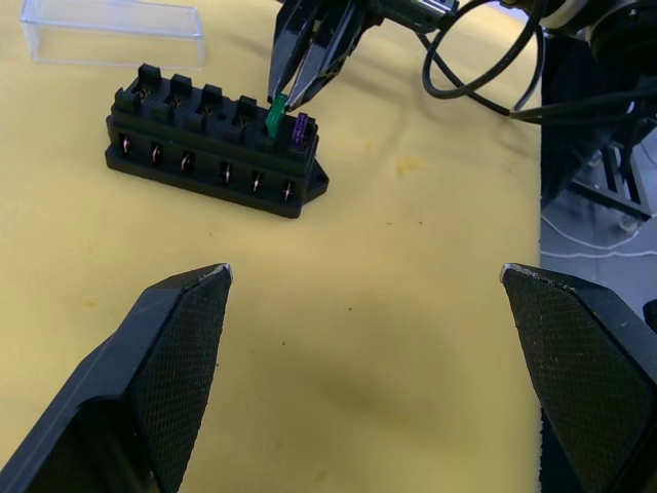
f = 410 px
- point (x=292, y=28) distance from lens: 20 cm.
- point (x=170, y=458) distance from lens: 7 cm.
- the purple fuse at (x=301, y=128) distance from lens: 19 cm.
- point (x=515, y=116) distance from lens: 31 cm.
- point (x=333, y=43) distance from lens: 20 cm.
- point (x=575, y=430) distance from lens: 7 cm.
- camera depth of point (x=265, y=111): 20 cm.
